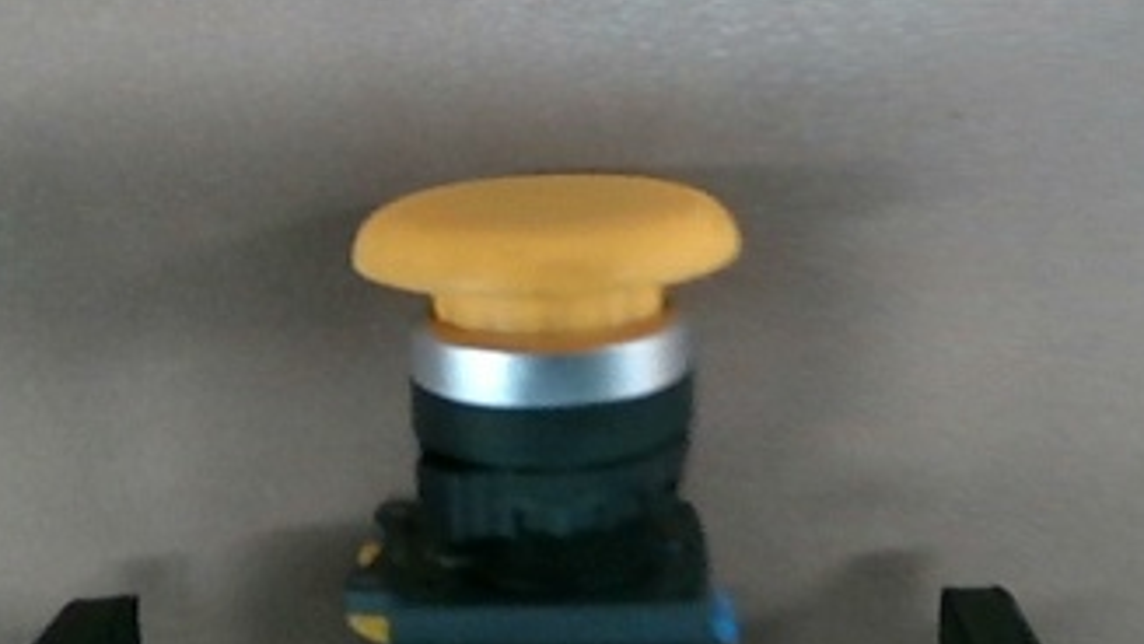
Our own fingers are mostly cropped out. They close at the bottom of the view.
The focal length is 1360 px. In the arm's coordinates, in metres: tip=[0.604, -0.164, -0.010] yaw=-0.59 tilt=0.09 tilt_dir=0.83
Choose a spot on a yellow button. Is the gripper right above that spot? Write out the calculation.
Yellow button: pixel (547, 432)
Where the gripper would land: (542, 617)
Offset right in the picture ≈ 0.002 m
Offset up in the picture ≈ 0.029 m
Picture right, in the arm's axes = (cos(yaw), sin(yaw)) = (cos(-0.59), sin(-0.59)) = (0.831, -0.556)
Picture up, in the arm's axes = (-sin(yaw), cos(yaw)) = (0.556, 0.831)
Move = offset right × picture right + offset up × picture up = 0.002 × (0.831, -0.556) + 0.029 × (0.556, 0.831) = (0.018, 0.023) m
Goal = tip + move = (0.604, -0.164) + (0.018, 0.023) = (0.622, -0.141) m
Length of the move = √(0.018² + 0.023²) = 0.029 m
Lined up (within 0.02 m)? 0.029 ≥ 0.02, so no
